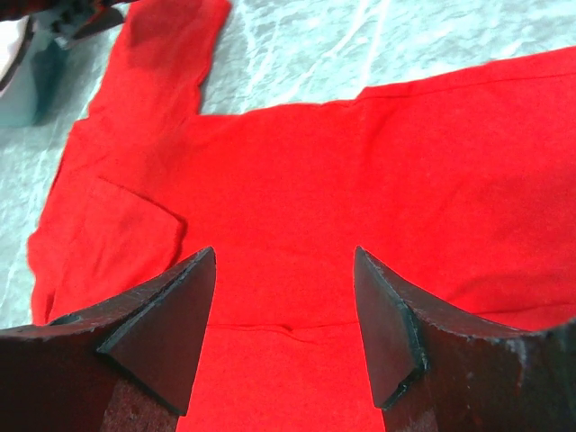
- The spot at pixel (394,330): less than 2.1 inches from camera? (yes/no)
- No.
- Checking: how far is the spot at pixel (211,115) from my camera right now? Answer in a sentence.
- The estimated depth of the spot at pixel (211,115) from the camera is 13.6 inches.
- How far away does the spot at pixel (226,131) sit from the point where this was shot? Answer in a sentence.
- The distance from the camera to the spot at pixel (226,131) is 13.1 inches.
- Can you tell how far the spot at pixel (444,298) is from the camera? Answer in a sentence.
- The spot at pixel (444,298) appears at a camera distance of 9.1 inches.
- In terms of distance from the camera, does the spot at pixel (282,264) exceed the spot at pixel (436,97)? (yes/no)
- Yes.
- Tell me the distance from the viewpoint to the spot at pixel (292,326). Answer in a sentence.
- The spot at pixel (292,326) appears at a camera distance of 11.1 inches.
- Kindly provide the distance between the spot at pixel (226,131) and the spot at pixel (292,326). Answer in a sentence.
- The vector from the spot at pixel (226,131) to the spot at pixel (292,326) has a length of 7.3 inches.
